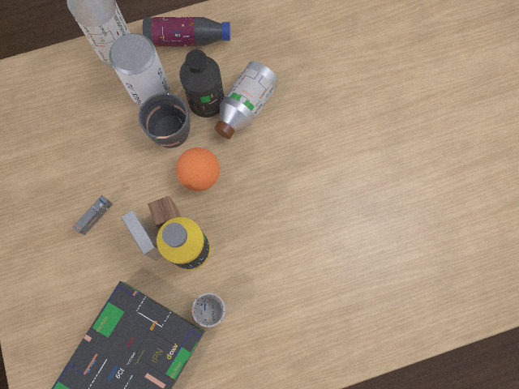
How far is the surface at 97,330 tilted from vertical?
~90°
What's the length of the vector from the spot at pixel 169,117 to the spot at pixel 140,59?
~5 inches
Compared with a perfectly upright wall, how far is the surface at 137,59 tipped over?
~90°
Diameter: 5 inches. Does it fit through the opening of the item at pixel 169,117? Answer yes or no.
No
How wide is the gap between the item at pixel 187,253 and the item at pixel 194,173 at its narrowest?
~2 inches
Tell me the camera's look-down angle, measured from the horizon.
~76°
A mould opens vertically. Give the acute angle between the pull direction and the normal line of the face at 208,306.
~1°
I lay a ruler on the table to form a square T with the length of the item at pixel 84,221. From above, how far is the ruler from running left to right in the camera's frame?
~40°
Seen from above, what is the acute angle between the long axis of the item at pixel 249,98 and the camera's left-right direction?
~57°
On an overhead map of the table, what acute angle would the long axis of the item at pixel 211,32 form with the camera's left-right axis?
~0°
